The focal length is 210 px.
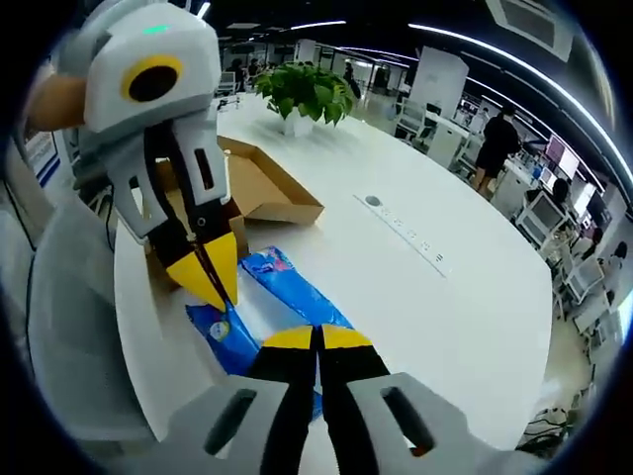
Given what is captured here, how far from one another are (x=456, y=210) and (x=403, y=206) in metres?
0.223

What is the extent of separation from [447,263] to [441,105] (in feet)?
17.904

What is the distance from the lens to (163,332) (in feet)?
0.712

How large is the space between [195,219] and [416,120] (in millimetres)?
3420

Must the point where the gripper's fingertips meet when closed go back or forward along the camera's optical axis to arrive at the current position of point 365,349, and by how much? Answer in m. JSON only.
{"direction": "back", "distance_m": 0.051}

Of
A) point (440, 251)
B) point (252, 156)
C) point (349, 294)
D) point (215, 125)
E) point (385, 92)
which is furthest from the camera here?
point (385, 92)

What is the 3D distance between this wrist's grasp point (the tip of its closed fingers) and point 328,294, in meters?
0.188

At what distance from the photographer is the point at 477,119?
326.6 centimetres

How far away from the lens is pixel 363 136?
2.863 ft

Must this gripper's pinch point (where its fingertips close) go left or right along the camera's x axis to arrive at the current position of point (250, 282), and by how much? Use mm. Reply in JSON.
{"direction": "left", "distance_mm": 60}

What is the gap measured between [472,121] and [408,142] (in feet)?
8.224

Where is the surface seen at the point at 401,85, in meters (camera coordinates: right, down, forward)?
(2.251, -3.988, 4.221)

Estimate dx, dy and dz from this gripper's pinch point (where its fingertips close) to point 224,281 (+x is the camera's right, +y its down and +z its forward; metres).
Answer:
(-0.069, -0.026, -0.009)

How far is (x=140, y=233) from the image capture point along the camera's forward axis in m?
0.084

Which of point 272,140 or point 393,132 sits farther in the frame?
point 393,132

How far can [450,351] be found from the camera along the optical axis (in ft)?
0.825

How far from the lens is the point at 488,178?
1845 mm

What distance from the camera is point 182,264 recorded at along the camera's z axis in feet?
0.325

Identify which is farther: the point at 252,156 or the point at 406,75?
the point at 406,75

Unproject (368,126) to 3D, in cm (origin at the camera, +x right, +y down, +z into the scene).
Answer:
(28.7, -60.6, 103.6)

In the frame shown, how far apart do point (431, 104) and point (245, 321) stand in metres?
5.650

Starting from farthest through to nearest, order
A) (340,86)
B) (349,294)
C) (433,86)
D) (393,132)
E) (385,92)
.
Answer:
(385,92)
(433,86)
(393,132)
(340,86)
(349,294)

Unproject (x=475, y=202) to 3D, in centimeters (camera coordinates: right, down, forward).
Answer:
(61.4, -12.3, 63.4)

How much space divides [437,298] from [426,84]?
576.1 cm

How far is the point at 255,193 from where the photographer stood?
37.2cm

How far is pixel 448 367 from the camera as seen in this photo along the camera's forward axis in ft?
0.760

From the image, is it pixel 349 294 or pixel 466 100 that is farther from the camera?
pixel 466 100
